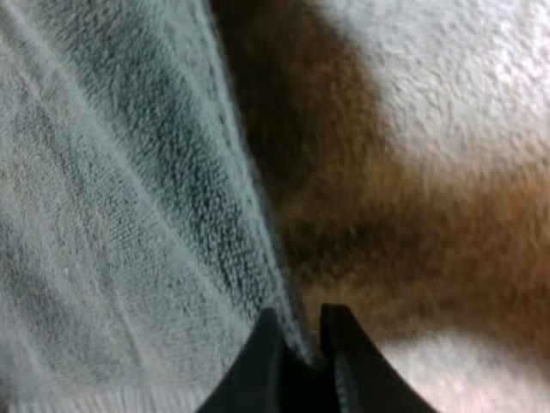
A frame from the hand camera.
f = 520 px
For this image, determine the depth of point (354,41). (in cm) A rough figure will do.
about 13 cm
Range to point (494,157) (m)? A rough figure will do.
about 0.11 m
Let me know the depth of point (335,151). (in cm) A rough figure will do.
about 14 cm
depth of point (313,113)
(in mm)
about 140 mm
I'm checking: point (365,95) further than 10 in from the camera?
no
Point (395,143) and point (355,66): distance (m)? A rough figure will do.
about 0.02 m
